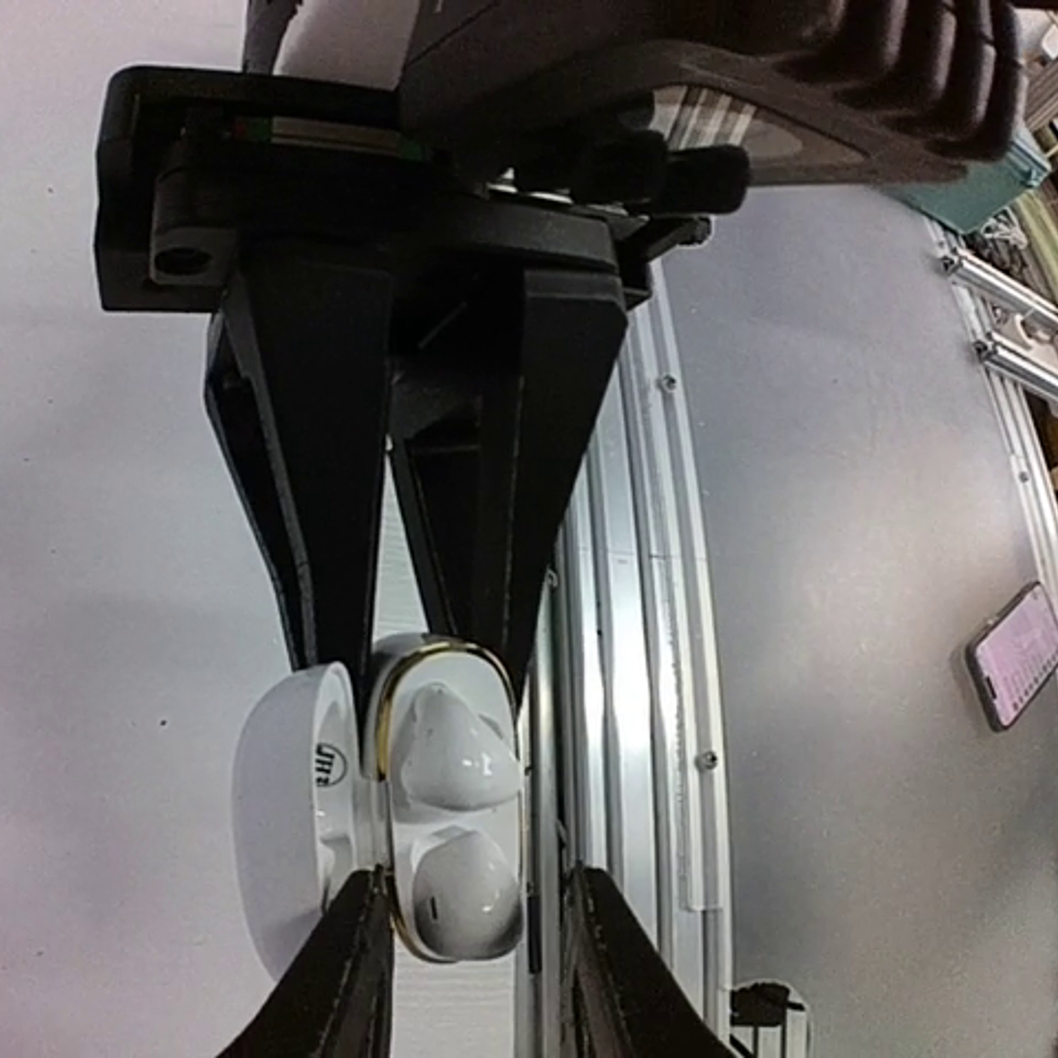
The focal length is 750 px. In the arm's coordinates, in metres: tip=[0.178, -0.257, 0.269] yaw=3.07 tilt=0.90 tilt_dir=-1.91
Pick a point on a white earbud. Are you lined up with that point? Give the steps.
White earbud: pixel (466, 882)
Where the gripper would land if it went straight down: (479, 903)
Error right in the picture ≈ -0.002 m
Error up in the picture ≈ 0.003 m
Picture right, in the arm's axes = (cos(yaw), sin(yaw)) = (cos(3.07), sin(3.07)) = (-0.997, 0.072)
Picture up, in the arm's axes = (-sin(yaw), cos(yaw)) = (-0.072, -0.997)
Move = error right × picture right + error up × picture up = -0.002 × (-0.997, 0.072) + 0.003 × (-0.072, -0.997) = (0.002, -0.003) m
New position = tip + move = (0.178, -0.257) + (0.002, -0.003) = (0.180, -0.260) m
Distance to move = √(0.002² + (-0.003)²) = 0.004 m
Lined up (within 0.02 m)? 0.004 < 0.02, so yes
